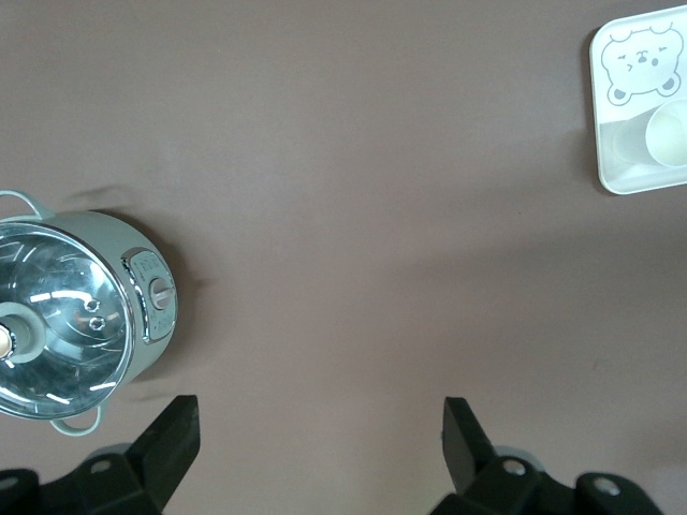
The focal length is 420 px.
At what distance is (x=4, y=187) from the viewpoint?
58.7 centimetres

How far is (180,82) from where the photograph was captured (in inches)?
21.92

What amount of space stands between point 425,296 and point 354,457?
0.28 meters

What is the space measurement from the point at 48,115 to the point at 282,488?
652 millimetres

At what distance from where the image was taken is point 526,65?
0.54 m

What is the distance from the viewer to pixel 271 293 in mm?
607

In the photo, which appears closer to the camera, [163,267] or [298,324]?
[163,267]

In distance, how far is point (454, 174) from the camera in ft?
1.87

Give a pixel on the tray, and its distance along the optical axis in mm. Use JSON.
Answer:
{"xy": [611, 160], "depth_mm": 554}

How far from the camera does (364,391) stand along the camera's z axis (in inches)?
24.81

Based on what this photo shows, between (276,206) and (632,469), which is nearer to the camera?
(276,206)

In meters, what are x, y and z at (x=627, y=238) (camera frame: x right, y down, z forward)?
(0.395, -0.033, 0.580)

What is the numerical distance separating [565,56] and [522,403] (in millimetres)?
493

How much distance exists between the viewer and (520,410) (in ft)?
2.07

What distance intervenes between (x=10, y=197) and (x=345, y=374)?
21.51 inches

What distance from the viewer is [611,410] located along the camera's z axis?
0.63 m

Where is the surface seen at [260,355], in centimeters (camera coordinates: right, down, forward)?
(-13.0, 14.0, 62.4)

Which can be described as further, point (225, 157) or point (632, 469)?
point (632, 469)
